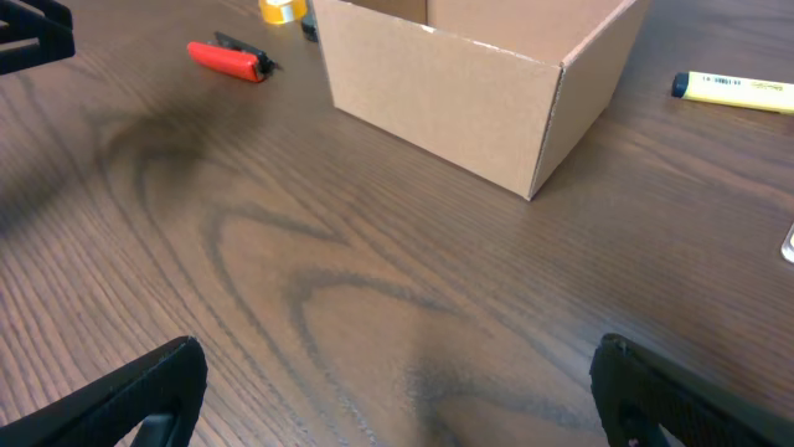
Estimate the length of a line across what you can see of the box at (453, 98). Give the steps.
Physical size ≈ 22.0 cm
Edge pixels: (334, 98), (609, 98)
Apparent size = 609 - 334 = 275 px
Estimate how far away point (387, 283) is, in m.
0.24
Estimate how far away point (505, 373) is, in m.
0.21
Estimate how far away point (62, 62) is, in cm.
46.8
